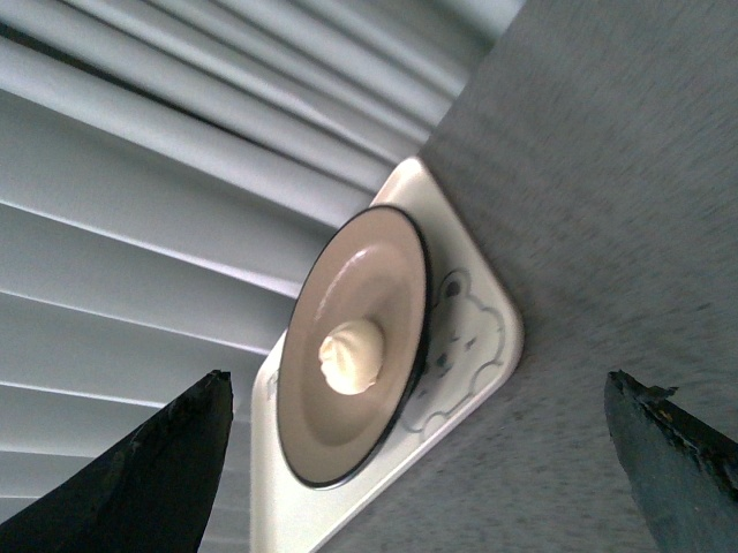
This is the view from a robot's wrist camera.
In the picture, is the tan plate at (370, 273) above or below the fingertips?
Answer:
Above
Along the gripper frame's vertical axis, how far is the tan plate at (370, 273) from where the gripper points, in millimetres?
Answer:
120mm down
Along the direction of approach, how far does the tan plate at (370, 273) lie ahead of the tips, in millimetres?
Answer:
266mm
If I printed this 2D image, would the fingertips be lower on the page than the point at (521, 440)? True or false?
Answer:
False
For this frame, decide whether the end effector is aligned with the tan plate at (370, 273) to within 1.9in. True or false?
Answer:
False
